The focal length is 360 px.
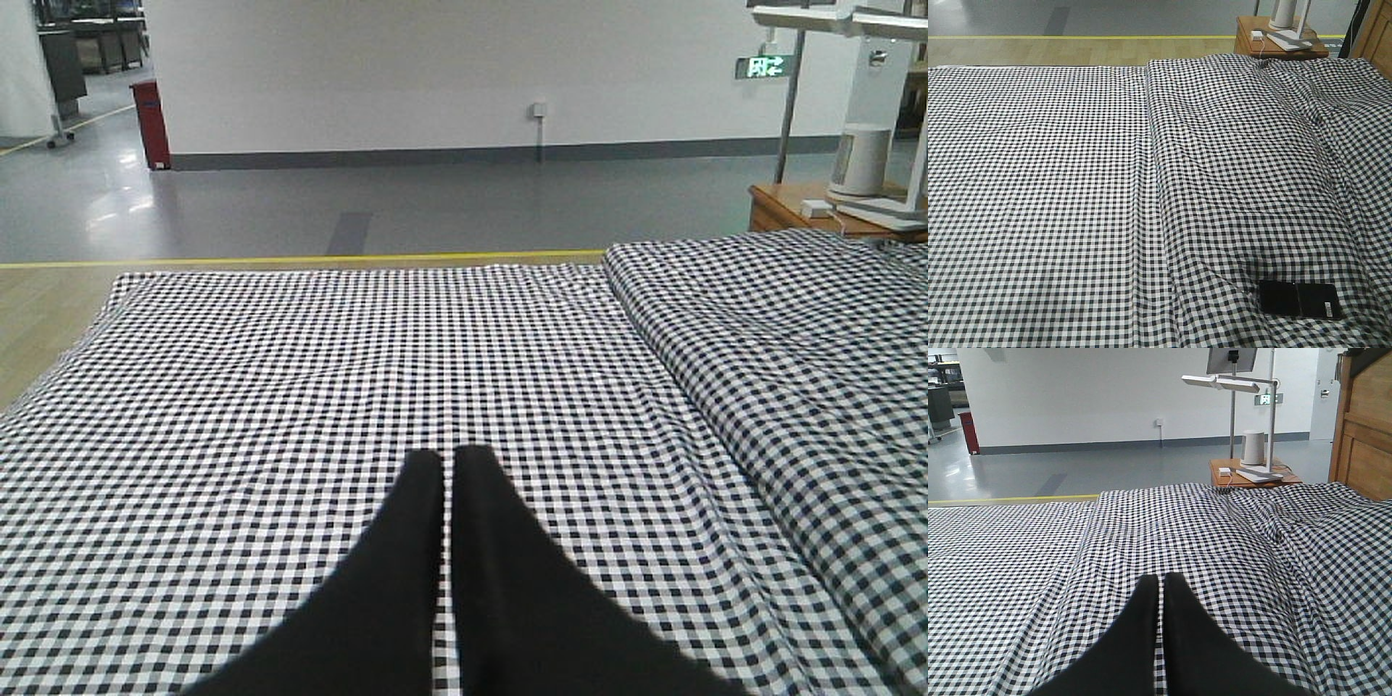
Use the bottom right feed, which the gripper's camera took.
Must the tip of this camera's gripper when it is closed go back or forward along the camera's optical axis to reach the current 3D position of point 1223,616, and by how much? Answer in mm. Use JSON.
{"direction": "forward", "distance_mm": 547}

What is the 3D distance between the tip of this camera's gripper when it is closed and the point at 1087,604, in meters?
0.67

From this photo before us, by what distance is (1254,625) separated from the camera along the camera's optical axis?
0.64 metres

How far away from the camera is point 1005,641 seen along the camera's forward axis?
0.78m

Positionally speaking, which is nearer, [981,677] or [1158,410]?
[981,677]

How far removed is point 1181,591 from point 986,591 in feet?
3.24

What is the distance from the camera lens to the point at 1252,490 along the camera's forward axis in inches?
57.16

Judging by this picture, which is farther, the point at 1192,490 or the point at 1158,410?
the point at 1158,410

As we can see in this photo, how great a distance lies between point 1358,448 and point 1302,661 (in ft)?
3.41

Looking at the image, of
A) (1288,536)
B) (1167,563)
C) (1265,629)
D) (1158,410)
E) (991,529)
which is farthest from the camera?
(1158,410)

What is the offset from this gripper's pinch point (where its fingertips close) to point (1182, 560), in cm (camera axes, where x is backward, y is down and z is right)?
(-76.1, 8.9, 5.7)

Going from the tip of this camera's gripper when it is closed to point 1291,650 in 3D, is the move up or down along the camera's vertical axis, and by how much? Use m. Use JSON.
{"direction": "down", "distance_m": 0.195}

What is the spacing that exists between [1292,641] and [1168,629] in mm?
596

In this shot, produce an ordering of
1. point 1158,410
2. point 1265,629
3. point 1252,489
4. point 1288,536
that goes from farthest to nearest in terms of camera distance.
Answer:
1. point 1158,410
2. point 1252,489
3. point 1288,536
4. point 1265,629

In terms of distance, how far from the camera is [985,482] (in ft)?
11.57

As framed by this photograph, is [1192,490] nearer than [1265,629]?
No

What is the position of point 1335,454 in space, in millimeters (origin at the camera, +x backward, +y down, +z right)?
(-1506, -243, 730)

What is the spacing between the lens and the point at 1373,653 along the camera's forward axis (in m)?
0.63

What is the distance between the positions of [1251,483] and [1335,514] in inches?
28.10

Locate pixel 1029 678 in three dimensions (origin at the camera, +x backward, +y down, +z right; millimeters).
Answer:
(-675, 308, -241)

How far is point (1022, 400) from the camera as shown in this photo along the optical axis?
428.7cm

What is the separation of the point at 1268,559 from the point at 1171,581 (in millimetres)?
844

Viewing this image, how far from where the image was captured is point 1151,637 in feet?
0.26

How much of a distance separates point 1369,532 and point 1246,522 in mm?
372

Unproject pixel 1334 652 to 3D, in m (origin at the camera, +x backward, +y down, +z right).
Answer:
(-0.657, 0.253, 0.316)

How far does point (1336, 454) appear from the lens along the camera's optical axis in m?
1.50

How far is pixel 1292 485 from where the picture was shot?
1461mm
